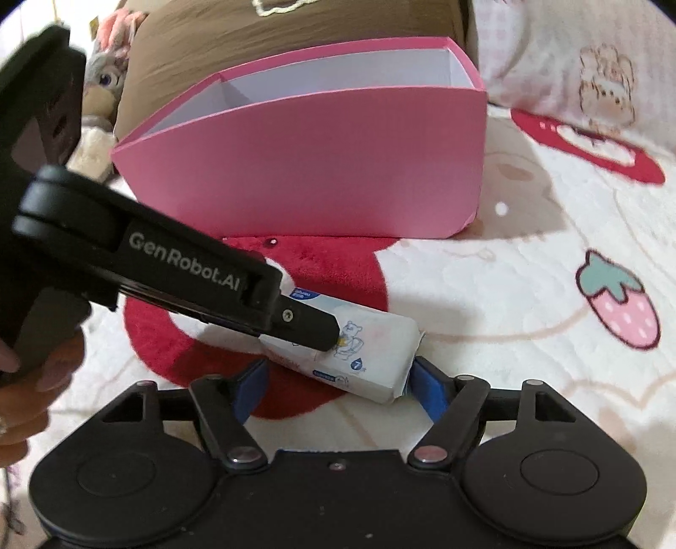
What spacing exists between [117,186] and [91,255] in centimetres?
51.6

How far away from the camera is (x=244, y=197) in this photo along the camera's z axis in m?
0.22

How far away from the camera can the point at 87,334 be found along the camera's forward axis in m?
0.21

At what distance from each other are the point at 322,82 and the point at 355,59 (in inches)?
1.96

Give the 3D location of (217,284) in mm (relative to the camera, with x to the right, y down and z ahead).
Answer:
(-32, -2, 82)

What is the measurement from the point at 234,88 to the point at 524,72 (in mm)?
369

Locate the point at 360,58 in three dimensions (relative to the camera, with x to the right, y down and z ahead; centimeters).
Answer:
(2.6, -25.5, 27.2)

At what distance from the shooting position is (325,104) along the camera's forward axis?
146mm

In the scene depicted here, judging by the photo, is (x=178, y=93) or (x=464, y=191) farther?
(x=178, y=93)

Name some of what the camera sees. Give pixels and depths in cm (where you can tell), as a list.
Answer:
- plush rabbit [101, 76]
- brown cushion [275, 38]: 30.9 cm
- pink box [317, 168]: 18.4 cm
- white wet-wipe pack [372, 346]: 13.6 cm

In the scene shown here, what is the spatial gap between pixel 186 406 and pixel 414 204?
17.0 cm

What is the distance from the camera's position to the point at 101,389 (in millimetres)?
167

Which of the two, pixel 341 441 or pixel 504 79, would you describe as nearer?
pixel 341 441

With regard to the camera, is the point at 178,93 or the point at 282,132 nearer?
the point at 282,132

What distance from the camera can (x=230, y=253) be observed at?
8.1 cm

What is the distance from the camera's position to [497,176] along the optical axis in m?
0.24

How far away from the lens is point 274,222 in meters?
0.23

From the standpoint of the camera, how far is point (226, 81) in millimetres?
315
